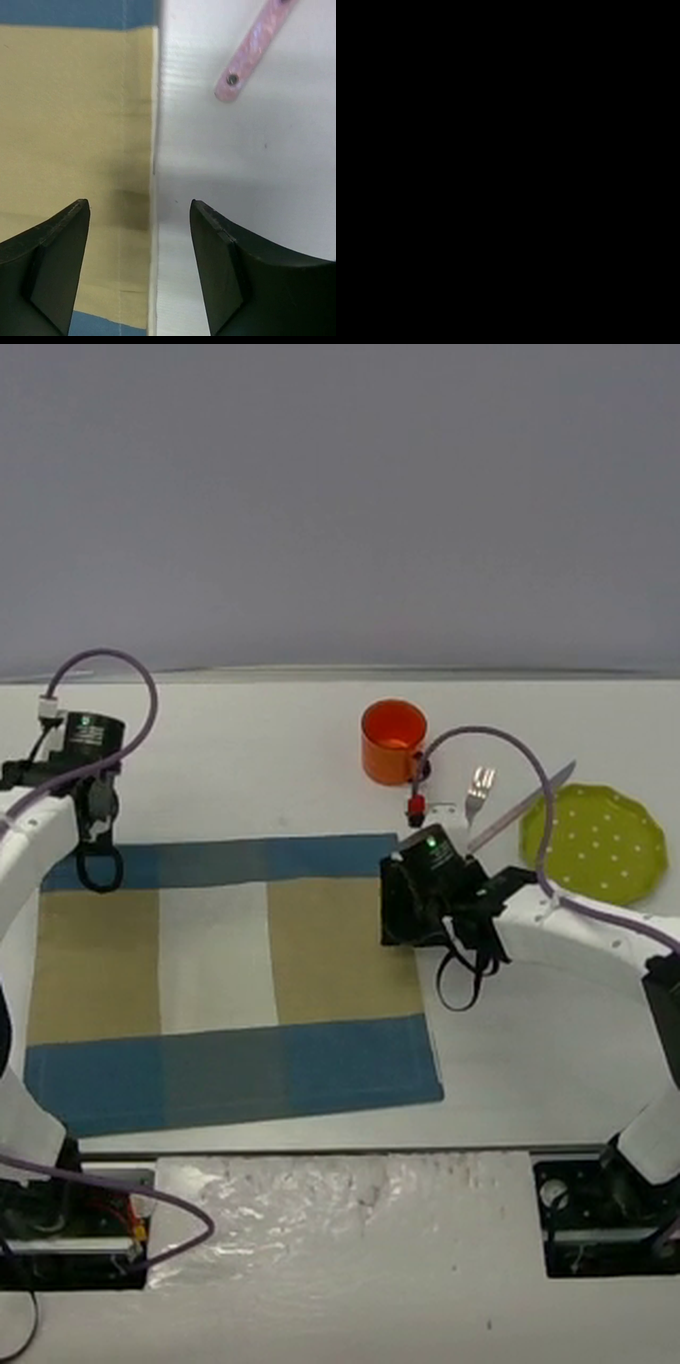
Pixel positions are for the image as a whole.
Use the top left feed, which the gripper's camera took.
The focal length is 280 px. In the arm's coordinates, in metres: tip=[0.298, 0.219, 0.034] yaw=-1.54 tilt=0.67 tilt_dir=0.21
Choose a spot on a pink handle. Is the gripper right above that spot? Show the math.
Pink handle: pixel (256, 45)
Spot straight below the gripper: (145, 190)
Error right in the picture ≈ 0.063 m
Error up in the picture ≈ 0.085 m
Picture right, in the arm's axes = (cos(yaw), sin(yaw)) = (cos(-1.54), sin(-1.54)) = (0.031, -1.000)
Picture up, in the arm's axes = (-sin(yaw), cos(yaw)) = (1.000, 0.031)
Move = error right · picture right + error up · picture up = 0.063 · (0.031, -1.000) + 0.085 · (1.000, 0.031) = (0.087, -0.060) m
New position = tip + move = (0.298, 0.219) + (0.087, -0.060) = (0.385, 0.159) m
Length of the move = √(0.087² + (-0.060)²) = 0.106 m
Lined up (within 0.02 m)? 0.106 ≥ 0.02, so no
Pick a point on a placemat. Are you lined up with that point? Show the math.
Placemat: pixel (22, 119)
Spot straight below the gripper: (145, 190)
Error right in the picture ≈ -0.081 m
Error up in the picture ≈ 0.047 m
Picture right, in the arm's axes = (cos(yaw), sin(yaw)) = (cos(-1.54), sin(-1.54)) = (0.031, -1.000)
Picture up, in the arm's axes = (-sin(yaw), cos(yaw)) = (1.000, 0.031)
Move = error right · picture right + error up · picture up = -0.081 · (0.031, -1.000) + 0.047 · (1.000, 0.031) = (0.044, 0.082) m
New position = tip + move = (0.298, 0.219) + (0.044, 0.082) = (0.342, 0.301) m
Length of the move = √(0.044² + 0.082²) = 0.093 m
Lined up (within 0.02 m)? 0.093 ≥ 0.02, so no
